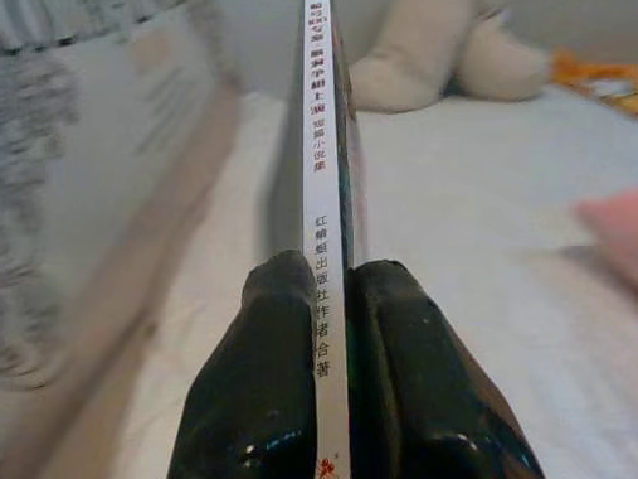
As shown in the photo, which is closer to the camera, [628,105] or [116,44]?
[116,44]

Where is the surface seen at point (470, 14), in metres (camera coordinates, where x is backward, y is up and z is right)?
(-1.102, 0.479, 0.321)

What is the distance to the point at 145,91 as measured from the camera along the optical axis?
652 millimetres

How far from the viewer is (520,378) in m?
0.423

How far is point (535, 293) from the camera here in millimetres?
526

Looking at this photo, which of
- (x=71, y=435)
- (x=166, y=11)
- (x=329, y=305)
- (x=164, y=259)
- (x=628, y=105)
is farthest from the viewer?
(x=628, y=105)

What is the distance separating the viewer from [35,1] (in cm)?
42.0

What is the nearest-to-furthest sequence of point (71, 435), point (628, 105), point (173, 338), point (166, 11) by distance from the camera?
point (71, 435)
point (173, 338)
point (166, 11)
point (628, 105)

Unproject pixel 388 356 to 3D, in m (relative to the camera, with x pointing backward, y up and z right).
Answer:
(-0.069, -0.015, 0.009)

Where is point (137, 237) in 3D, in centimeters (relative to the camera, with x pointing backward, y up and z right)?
(-58.0, 0.2, -20.8)

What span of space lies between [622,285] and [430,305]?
1.741 ft

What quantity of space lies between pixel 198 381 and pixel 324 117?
0.247ft

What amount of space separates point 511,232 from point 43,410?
0.529 m

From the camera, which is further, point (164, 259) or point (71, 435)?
point (164, 259)

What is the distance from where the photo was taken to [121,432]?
394mm

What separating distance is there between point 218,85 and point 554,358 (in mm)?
835

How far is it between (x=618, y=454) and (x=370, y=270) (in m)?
0.360

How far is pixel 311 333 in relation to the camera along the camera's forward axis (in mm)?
74

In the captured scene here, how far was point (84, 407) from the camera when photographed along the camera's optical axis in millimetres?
404

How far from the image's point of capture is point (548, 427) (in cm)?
38.1

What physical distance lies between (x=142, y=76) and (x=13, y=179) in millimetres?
334

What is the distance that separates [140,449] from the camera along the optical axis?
1.245ft
